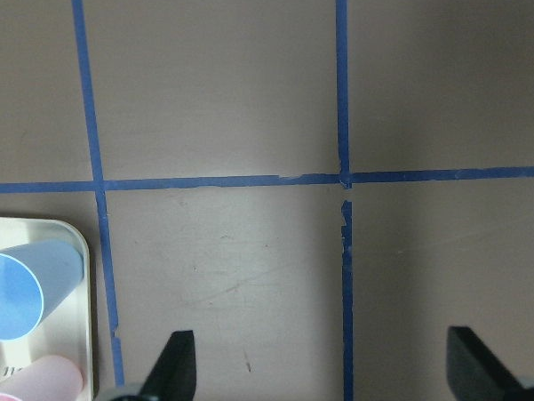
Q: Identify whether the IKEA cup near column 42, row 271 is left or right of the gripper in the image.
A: left
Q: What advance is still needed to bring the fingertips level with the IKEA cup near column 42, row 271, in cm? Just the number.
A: 18.5
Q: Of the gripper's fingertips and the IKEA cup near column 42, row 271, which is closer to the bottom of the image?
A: the gripper's fingertips
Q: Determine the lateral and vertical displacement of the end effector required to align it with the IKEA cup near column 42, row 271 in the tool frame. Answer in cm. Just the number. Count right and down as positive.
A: -22.0, 3.2
